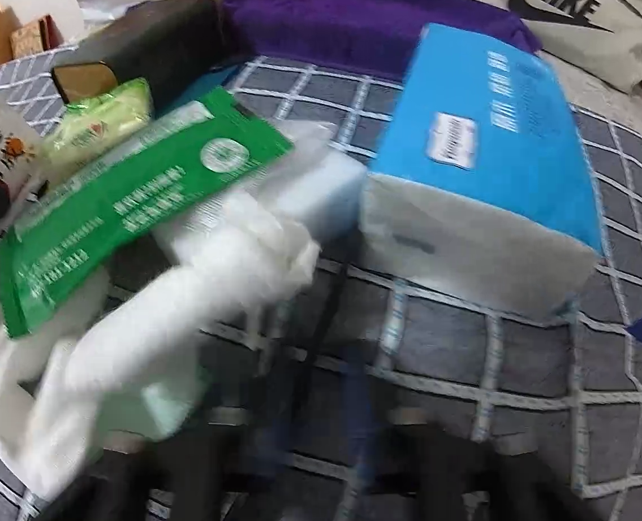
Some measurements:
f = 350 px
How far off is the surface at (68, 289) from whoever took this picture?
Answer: 9.2 centimetres
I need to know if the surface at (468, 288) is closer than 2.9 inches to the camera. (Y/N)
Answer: N
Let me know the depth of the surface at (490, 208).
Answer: 9.5 centimetres
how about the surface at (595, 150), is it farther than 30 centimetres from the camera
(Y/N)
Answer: N
